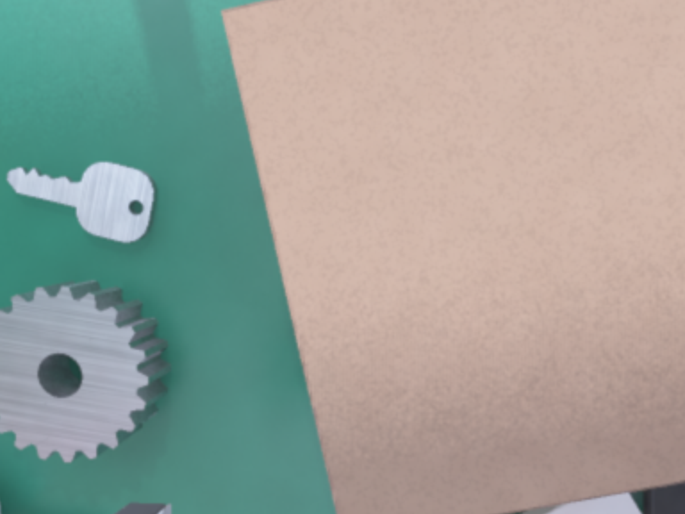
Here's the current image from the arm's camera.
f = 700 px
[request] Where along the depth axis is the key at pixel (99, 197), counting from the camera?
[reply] 188 mm
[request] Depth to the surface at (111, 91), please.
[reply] 189 mm
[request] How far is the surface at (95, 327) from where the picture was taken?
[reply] 179 mm
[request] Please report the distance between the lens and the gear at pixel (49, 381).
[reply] 186 mm
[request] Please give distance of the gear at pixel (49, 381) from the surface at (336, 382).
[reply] 91 mm
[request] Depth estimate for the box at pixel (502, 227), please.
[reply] 125 mm
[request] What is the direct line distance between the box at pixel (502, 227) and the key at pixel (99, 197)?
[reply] 111 mm
